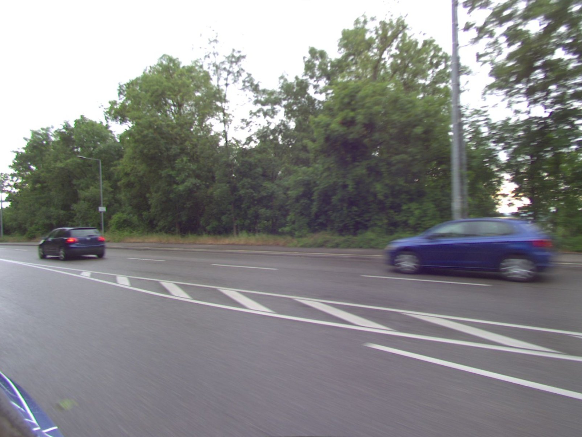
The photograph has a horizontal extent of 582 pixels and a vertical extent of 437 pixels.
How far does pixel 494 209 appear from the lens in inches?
562

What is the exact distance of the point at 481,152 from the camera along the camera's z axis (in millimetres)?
14826

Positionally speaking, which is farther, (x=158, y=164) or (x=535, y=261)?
(x=158, y=164)

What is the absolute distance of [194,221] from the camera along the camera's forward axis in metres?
32.3

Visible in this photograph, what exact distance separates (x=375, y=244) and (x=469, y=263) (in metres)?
7.19

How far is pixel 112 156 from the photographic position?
43.2 metres

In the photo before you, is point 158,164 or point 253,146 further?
point 158,164

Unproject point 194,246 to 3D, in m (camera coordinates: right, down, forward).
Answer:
(-6.10, 1.73, 23.45)

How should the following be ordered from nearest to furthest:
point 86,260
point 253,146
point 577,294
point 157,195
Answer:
point 577,294 < point 86,260 < point 253,146 < point 157,195

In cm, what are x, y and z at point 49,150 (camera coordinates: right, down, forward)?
(-3169, -874, 4937)

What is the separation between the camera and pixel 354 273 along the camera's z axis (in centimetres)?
996

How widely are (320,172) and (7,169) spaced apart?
64049mm

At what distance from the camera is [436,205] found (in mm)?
16544

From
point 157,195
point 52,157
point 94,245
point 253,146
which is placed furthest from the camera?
point 52,157

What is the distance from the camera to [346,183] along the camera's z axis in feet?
55.9

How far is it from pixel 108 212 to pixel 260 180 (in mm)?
22969

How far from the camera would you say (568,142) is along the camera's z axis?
11353 mm

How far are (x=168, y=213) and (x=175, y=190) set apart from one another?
22.1ft

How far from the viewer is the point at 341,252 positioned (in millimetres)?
15144

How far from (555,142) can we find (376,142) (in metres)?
6.67

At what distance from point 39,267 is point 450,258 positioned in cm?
1473

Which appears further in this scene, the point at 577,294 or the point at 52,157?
the point at 52,157

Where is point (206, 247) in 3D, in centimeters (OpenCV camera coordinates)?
(-511, 170, 2250)
